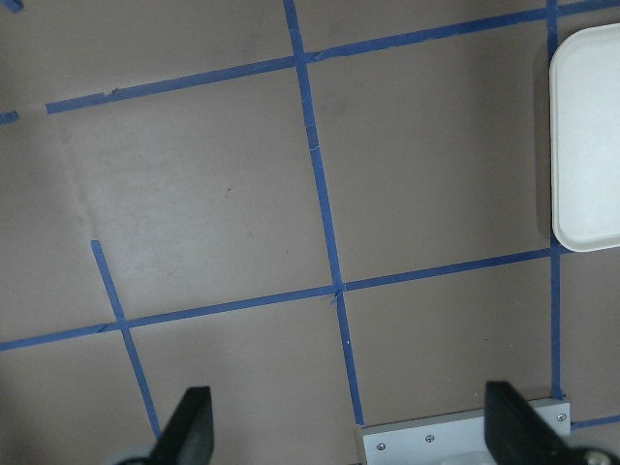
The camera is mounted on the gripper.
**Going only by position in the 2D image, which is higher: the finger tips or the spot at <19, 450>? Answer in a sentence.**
In the 2D image, the finger tips appear higher than the spot at <19, 450>.

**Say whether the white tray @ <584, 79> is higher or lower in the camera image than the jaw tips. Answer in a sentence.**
The white tray @ <584, 79> is higher in the camera image.

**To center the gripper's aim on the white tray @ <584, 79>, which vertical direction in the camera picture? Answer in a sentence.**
To point straight at the white tray @ <584, 79>, the robot's hand shifts in its camera picture up.

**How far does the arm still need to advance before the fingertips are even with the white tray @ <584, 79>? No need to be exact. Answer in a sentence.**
Counting only the direction the gripper points, the white tray @ <584, 79> is ahead of the jaw tips by 29 cm.

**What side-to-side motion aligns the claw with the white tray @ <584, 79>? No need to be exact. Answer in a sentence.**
The arm's lateral step to align the jaws with the white tray @ <584, 79> is 25 cm right.

